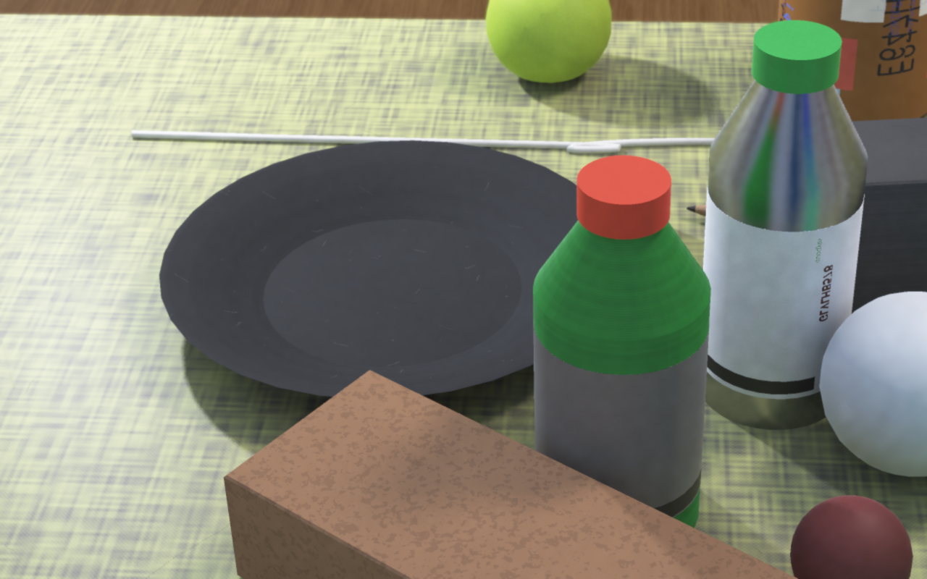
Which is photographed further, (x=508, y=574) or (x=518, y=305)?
(x=518, y=305)

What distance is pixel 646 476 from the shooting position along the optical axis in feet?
2.010

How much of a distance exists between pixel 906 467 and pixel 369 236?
269 millimetres

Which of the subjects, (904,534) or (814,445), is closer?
(904,534)

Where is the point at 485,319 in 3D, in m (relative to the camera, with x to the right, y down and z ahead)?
(0.009, 0.012, 0.748)

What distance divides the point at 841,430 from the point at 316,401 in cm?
20.4

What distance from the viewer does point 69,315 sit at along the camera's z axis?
30.20 inches

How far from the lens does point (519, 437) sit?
69.2cm

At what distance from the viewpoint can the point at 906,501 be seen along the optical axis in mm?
655

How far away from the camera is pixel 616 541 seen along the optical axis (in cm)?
57.5

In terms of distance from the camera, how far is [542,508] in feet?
1.932

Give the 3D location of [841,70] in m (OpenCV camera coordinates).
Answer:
(0.176, -0.102, 0.845)

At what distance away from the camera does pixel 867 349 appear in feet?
2.083

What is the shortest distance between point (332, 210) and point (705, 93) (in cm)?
21.1

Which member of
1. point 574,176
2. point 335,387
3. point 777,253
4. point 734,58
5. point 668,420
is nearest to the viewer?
point 668,420

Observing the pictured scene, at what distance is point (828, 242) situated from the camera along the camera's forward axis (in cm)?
64.5

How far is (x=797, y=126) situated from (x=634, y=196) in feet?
0.288
